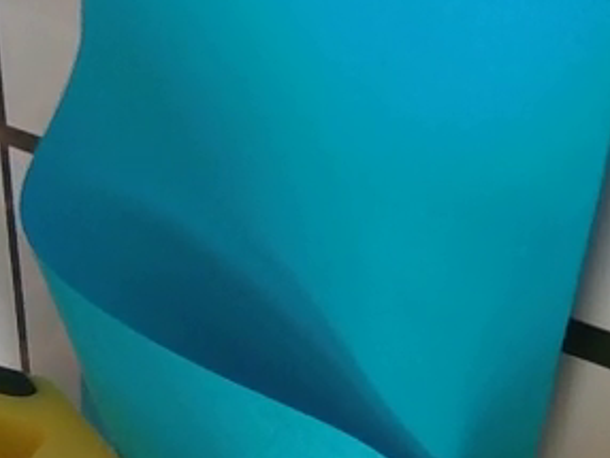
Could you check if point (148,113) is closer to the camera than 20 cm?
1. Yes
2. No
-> 1. Yes
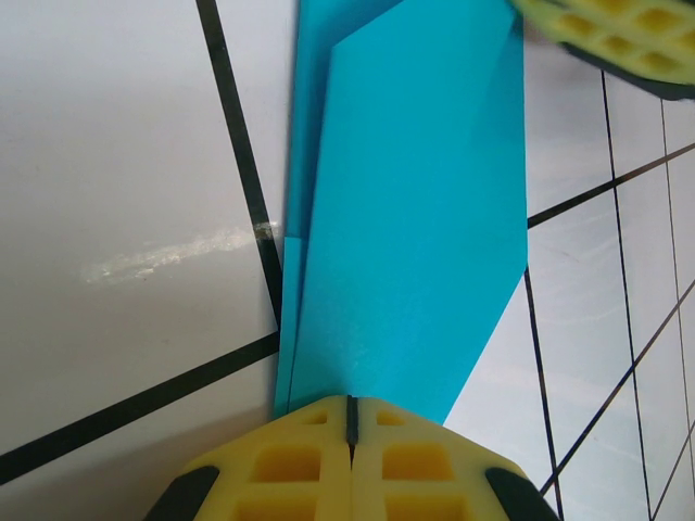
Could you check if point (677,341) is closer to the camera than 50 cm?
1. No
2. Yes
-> 2. Yes
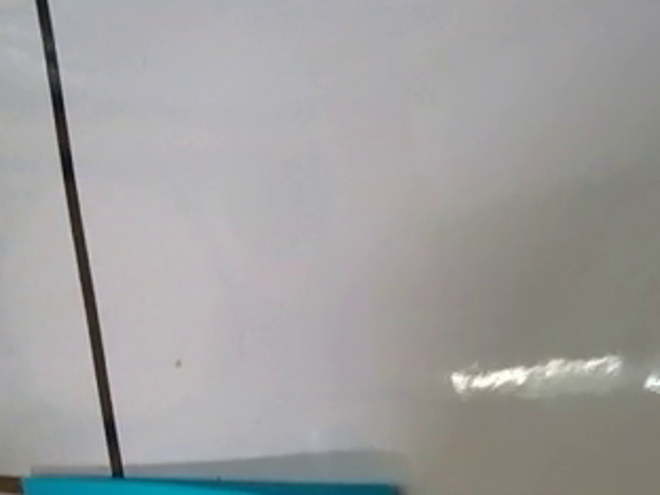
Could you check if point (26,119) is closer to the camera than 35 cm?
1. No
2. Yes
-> 2. Yes
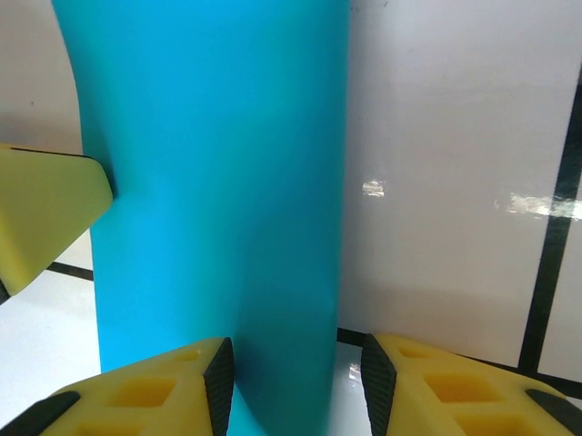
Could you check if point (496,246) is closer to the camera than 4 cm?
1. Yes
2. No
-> 2. No
